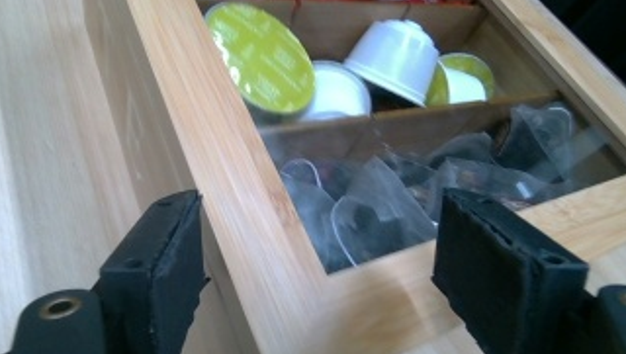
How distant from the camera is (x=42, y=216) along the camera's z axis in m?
0.17

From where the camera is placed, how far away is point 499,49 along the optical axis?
0.870ft

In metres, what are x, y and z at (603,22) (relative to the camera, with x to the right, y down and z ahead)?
(1.003, -0.535, 1.553)

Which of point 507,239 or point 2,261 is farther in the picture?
point 2,261

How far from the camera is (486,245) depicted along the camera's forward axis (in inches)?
3.19

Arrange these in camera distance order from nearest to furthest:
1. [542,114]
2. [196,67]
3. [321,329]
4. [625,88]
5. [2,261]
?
[321,329]
[196,67]
[2,261]
[542,114]
[625,88]

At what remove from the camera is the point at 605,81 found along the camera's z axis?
0.24 metres

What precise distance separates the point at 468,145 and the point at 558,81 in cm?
7.1

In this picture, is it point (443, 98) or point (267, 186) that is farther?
point (443, 98)

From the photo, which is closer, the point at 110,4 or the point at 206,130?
the point at 206,130

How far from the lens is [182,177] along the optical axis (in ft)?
0.37

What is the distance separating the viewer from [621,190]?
189 millimetres

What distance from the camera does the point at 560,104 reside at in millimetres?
234

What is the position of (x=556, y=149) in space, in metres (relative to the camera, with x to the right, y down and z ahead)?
(0.121, -0.014, 0.221)

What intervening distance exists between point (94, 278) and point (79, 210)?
0.108 feet

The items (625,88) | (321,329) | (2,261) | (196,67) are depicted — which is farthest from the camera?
(625,88)

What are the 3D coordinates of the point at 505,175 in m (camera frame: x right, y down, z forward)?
(0.091, -0.001, 0.209)

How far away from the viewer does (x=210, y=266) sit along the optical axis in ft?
0.31

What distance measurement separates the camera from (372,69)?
210 millimetres

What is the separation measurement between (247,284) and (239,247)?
11 millimetres

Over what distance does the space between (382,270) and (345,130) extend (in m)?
0.06

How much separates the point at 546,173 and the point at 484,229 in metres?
0.16

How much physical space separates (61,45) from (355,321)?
21.7cm
